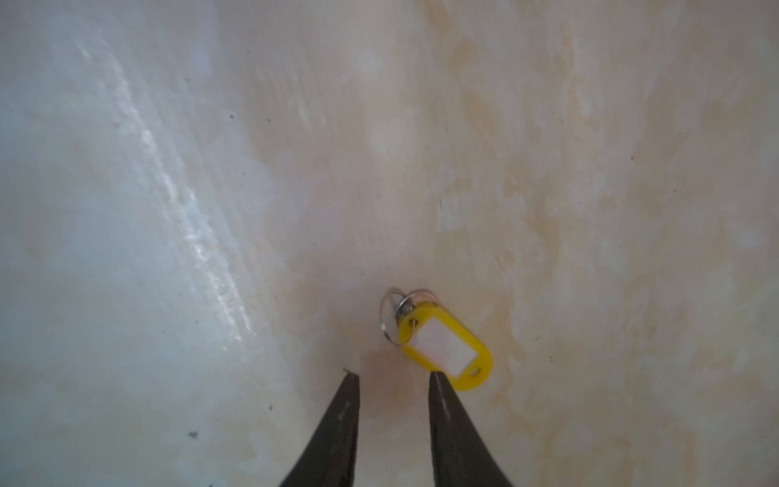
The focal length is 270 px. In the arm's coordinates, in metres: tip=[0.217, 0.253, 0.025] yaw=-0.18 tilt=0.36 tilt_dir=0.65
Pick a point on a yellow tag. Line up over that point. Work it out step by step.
Yellow tag: pixel (439, 343)
Where the gripper would land: (381, 360)
Gap right in the picture ~ 0.024 m
Gap up in the picture ~ 0.004 m
Picture right, in the arm's axes = (cos(yaw), sin(yaw)) = (cos(-0.18), sin(-0.18)) = (0.984, -0.179)
Picture up, in the arm's axes = (-sin(yaw), cos(yaw)) = (0.179, 0.984)
Move = gap right * picture right + gap up * picture up = 0.024 * (0.984, -0.179) + 0.004 * (0.179, 0.984) = (0.024, 0.000) m
Goal = tip + move = (0.217, 0.253) + (0.024, 0.000) = (0.241, 0.253) m
Distance to move = sqrt(0.024**2 + 0.000**2) = 0.024 m
Lined up to begin with (within 0.02 m)? 0.024 >= 0.02, so no
